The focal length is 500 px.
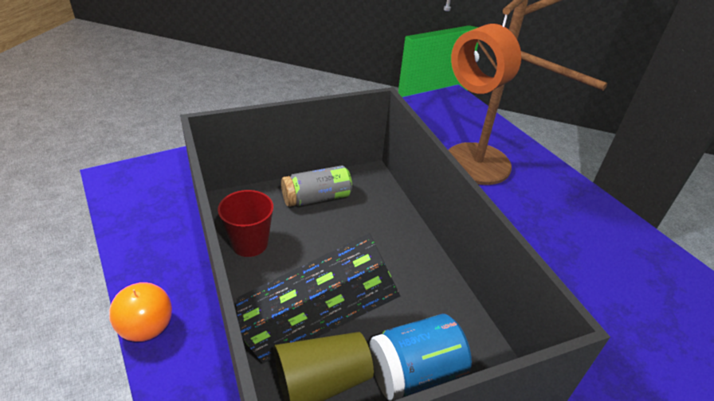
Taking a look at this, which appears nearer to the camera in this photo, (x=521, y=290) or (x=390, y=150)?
(x=521, y=290)

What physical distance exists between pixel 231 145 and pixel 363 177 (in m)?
0.272

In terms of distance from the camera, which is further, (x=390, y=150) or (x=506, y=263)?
(x=390, y=150)

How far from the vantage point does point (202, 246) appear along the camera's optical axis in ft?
2.834

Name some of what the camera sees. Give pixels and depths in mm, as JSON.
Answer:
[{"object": "box", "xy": [315, 297], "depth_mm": 651}, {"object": "jar", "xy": [420, 356], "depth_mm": 628}, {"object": "cup", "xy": [323, 366], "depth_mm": 616}]

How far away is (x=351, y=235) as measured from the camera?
2.963 ft

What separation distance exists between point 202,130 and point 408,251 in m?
0.418

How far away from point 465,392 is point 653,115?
6.569 ft

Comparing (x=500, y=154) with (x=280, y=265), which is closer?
(x=280, y=265)

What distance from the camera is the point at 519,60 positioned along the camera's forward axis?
2.645ft

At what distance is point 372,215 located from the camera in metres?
0.947

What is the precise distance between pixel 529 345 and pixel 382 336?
0.213 meters

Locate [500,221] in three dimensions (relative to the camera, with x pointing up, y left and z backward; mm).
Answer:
(-30, -202, -708)

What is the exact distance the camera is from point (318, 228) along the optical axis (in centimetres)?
91.0

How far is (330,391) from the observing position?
0.621 meters

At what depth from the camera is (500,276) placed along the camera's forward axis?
0.737 metres

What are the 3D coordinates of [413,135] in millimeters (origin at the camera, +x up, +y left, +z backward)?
(118, -103, -914)

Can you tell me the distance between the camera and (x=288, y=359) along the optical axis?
61.1 centimetres
